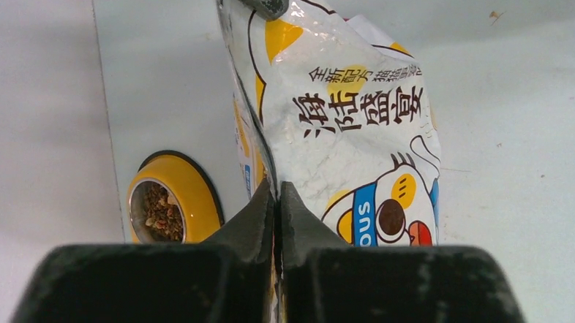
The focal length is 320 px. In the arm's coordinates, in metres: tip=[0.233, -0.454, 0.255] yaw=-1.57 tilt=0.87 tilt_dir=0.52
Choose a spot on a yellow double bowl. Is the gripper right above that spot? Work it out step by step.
Yellow double bowl: at (170, 169)
Spot straight below the gripper: (387, 135)
Gap right in the picture ≈ -0.327 m
Gap up in the picture ≈ -0.071 m
Picture right, in the arm's axes = (cos(yaw), sin(yaw)) = (cos(-1.57), sin(-1.57)) = (0.001, -1.000)
Picture up, in the arm's axes = (-sin(yaw), cos(yaw)) = (1.000, 0.001)
Move = gap right * picture right + gap up * picture up = -0.327 * (0.001, -1.000) + (-0.071) * (1.000, 0.001) = (-0.071, 0.327) m
Goal = tip + move = (0.233, -0.454) + (-0.071, 0.327) = (0.162, -0.127) m
Distance to move = sqrt((-0.071)^2 + 0.327^2) = 0.335 m
Lined up (within 0.02 m)? 0.335 >= 0.02, so no
